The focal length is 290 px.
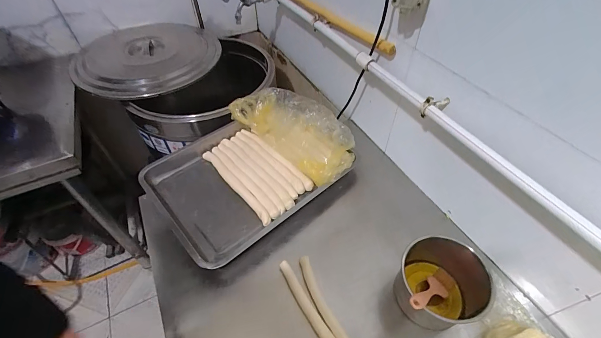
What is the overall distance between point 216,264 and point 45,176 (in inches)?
23.54

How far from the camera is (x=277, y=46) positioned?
1217mm

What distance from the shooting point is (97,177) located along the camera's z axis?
161.9cm

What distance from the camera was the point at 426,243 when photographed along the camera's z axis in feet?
1.922

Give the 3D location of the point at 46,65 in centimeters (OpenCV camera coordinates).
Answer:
(-96.7, -39.6, 111.0)

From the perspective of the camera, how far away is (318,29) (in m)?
0.742

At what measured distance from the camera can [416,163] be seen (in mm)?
682

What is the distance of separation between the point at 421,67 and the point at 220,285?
0.579 m

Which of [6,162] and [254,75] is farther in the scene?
[254,75]

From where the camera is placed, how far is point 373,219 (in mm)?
692

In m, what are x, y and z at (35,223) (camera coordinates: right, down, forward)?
(-1.098, 0.226, 1.209)

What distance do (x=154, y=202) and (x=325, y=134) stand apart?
0.422 meters

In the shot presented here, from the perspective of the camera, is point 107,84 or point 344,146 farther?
point 107,84

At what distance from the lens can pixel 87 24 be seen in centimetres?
110.9

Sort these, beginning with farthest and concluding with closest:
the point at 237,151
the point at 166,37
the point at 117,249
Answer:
the point at 117,249, the point at 166,37, the point at 237,151

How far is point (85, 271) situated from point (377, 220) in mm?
1435

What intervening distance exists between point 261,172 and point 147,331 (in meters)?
0.997

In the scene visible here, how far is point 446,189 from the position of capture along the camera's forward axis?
61.9 centimetres

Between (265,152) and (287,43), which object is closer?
(265,152)

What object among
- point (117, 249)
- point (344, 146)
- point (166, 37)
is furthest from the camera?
point (117, 249)

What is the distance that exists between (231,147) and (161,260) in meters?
0.323

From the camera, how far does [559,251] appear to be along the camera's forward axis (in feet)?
1.473

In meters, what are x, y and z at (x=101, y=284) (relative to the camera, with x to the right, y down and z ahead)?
(-0.911, 0.529, 1.331)
